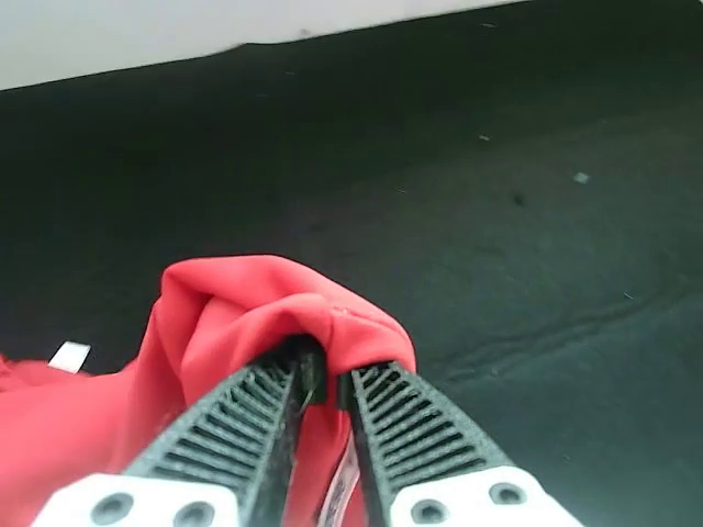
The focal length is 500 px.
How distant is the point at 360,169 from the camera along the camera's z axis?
343 millimetres

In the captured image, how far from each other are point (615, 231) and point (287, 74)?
0.862 feet

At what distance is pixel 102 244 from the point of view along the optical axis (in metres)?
0.318

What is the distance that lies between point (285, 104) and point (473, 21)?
0.180m

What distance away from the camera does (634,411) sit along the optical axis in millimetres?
258

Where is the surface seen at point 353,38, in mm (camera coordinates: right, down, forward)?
(6, -180, 413)

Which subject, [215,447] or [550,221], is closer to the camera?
[215,447]

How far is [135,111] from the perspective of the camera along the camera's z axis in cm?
37.7

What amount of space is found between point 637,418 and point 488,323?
0.087 metres

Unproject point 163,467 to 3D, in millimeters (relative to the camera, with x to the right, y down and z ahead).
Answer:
(-30, 35, 82)

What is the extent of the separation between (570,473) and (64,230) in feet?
1.072

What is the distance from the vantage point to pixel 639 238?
0.309 metres

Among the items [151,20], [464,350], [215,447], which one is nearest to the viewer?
[215,447]

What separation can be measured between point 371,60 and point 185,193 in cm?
18.3

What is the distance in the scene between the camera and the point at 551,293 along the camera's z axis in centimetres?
29.3

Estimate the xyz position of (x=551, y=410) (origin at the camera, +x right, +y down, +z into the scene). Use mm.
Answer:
(107, 80, 260)

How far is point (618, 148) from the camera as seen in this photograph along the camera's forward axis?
34.6 centimetres

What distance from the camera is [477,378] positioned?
0.269 metres

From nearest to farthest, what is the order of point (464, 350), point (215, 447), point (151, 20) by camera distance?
1. point (215, 447)
2. point (464, 350)
3. point (151, 20)

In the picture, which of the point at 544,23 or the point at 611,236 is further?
the point at 544,23

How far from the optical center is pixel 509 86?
0.380 meters

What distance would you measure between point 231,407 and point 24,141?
0.361 metres
